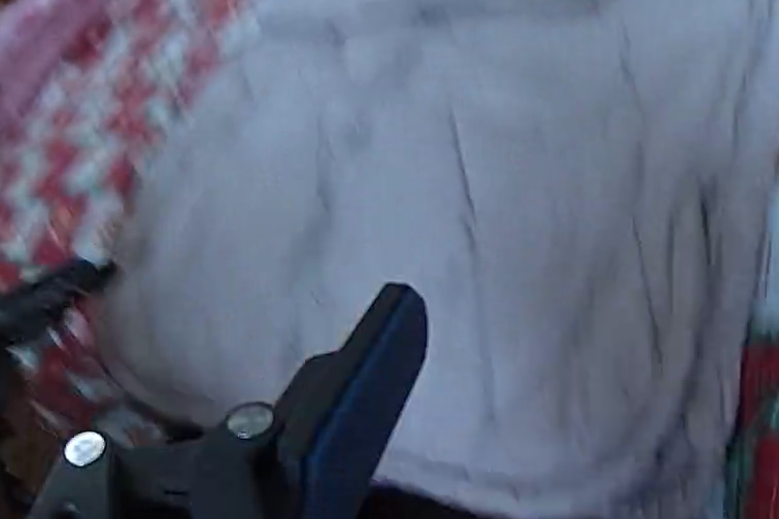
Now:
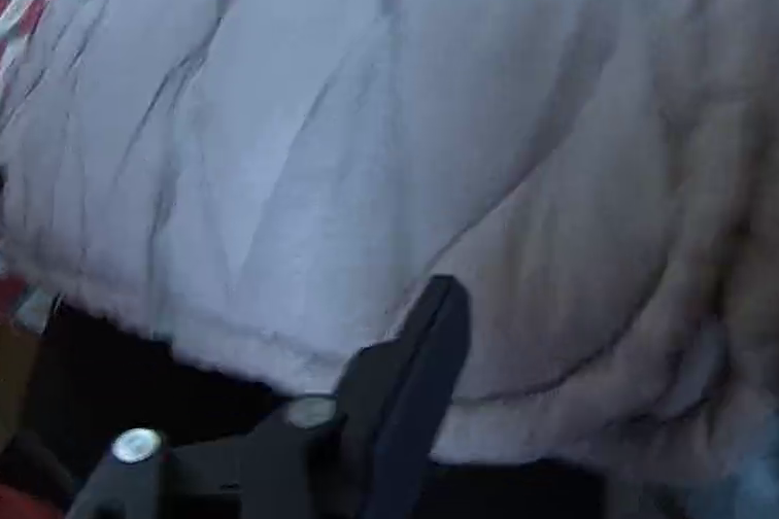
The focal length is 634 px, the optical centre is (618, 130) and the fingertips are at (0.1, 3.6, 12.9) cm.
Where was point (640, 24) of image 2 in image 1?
[633, 256]
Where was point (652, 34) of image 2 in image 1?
[641, 264]
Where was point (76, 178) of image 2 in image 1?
[207, 335]
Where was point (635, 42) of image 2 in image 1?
[631, 269]
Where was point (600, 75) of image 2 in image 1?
[609, 291]
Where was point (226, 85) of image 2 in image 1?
[342, 281]
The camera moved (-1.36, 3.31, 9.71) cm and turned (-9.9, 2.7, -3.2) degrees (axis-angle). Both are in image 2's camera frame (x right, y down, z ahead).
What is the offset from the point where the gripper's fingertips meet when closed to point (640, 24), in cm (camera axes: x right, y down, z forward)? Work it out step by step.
Same point in image 1: (633, 256)
Lens distortion: small
With the camera's turn undone = (633, 256) rotated by (9.9, -2.7, 3.2) degrees = (599, 145)
Parallax in y = 145 - 24 = 121 px
Pixels from centre = 145 - 130 = 15 px
Depth = (focal length × move down - pixels from centre × move ahead) / parallax = (634 × 3.31 - 15 × 9.71) / 121 = (2098.54 - 145.65) / 121 = 1952.89 / 121 = 16.1 cm
Right of the camera = (x - centre x) × depth / focal length = (640 - 618) × 16.1 / 634 = 0.6 cm
Down from the camera = (y - centre y) × depth / focal length = (24 - 130) × 16.1 / 634 = -2.7 cm
From the fingertips = (right, down, depth) - fingertips = (0.6, -2.7, 16.1) - (0.1, 3.6, 12.9) = (0.5, -6.3, 3.2) cm
If I closed now, would that point be between the fingertips? no
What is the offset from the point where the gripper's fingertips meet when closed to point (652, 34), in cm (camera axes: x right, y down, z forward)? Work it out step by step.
Same point in image 1: (641, 264)
Lens distortion: small
With the camera's turn undone = (641, 264) rotated by (9.9, -2.7, 3.2) degrees = (607, 153)
Parallax in y = 153 - 34 = 119 px
Pixels from centre = 153 - 130 = 23 px
Depth = (focal length × move down - pixels from centre × move ahead) / parallax = (634 × 3.31 - 23 × 9.71) / 119 = (2098.54 - 223.33) / 119 = 1875.21 / 119 = 15.8 cm
Right of the camera = (x - centre x) × depth / focal length = (652 - 618) × 15.8 / 634 = 0.8 cm
Down from the camera = (y - centre y) × depth / focal length = (34 - 130) × 15.8 / 634 = -2.4 cm
From the fingertips = (right, down, depth) - fingertips = (0.8, -2.4, 15.8) - (0.1, 3.6, 12.9) = (0.7, -6.0, 2.9) cm
If I closed now, would that point be between the fingertips? no
